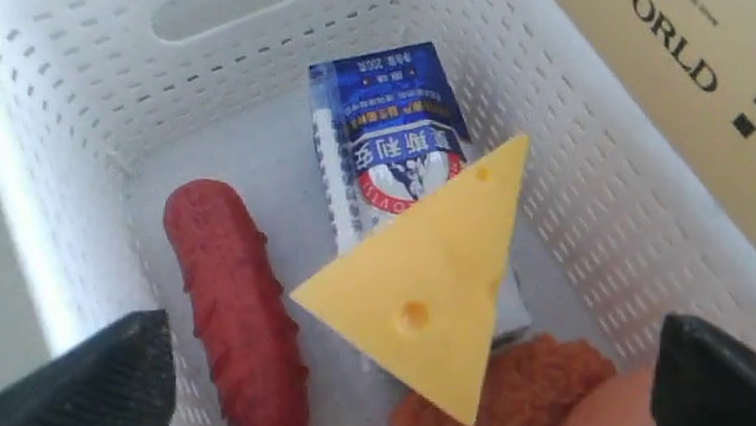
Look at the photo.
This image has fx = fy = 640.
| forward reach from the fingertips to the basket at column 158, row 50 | 111 mm |
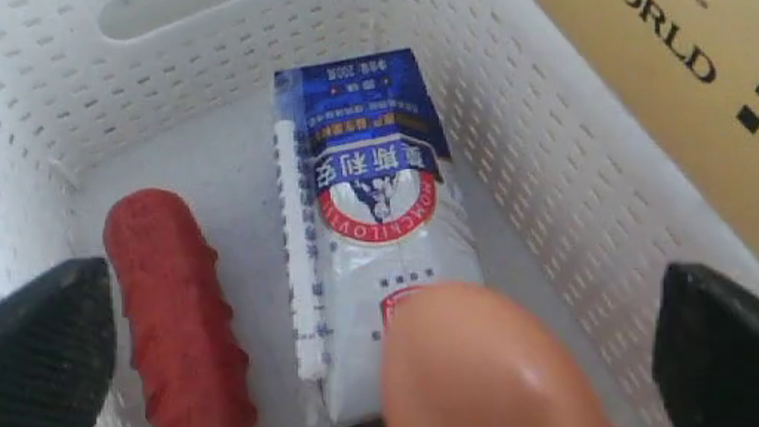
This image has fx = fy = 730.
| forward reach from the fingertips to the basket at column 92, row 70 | 115 mm |
